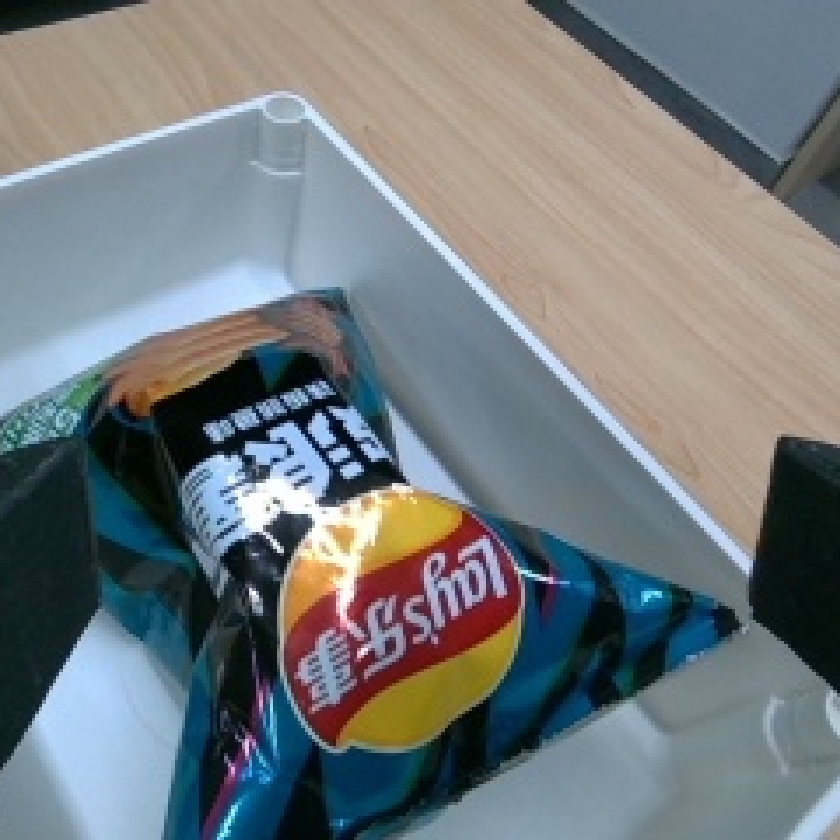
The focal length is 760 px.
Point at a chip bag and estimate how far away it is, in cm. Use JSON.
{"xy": [320, 593], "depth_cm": 16.1}
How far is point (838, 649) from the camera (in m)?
0.082
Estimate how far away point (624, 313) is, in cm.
37.2
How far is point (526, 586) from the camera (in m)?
0.176
